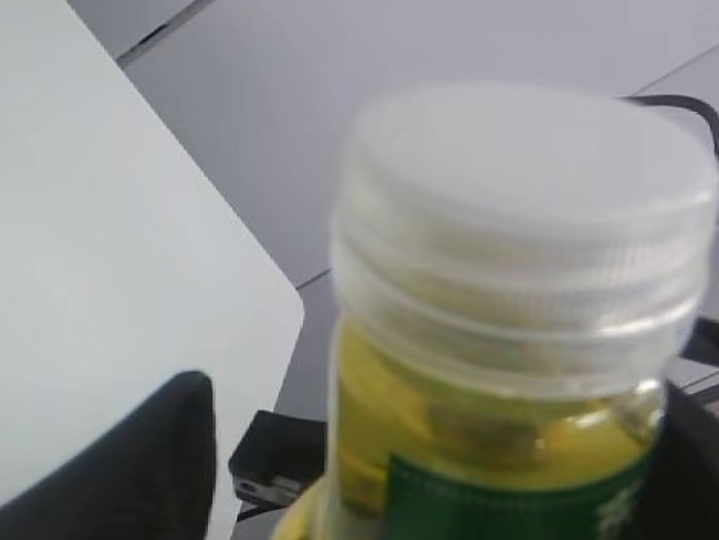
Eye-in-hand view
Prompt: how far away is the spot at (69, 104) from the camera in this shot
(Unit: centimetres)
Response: 57.4 cm

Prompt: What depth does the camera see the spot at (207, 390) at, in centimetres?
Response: 11.8 cm

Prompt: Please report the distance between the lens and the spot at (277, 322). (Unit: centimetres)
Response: 67.8 cm

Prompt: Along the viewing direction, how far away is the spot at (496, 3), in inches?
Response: 26.3 in

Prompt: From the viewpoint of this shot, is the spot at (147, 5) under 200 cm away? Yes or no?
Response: yes

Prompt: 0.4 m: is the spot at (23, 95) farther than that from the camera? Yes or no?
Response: yes

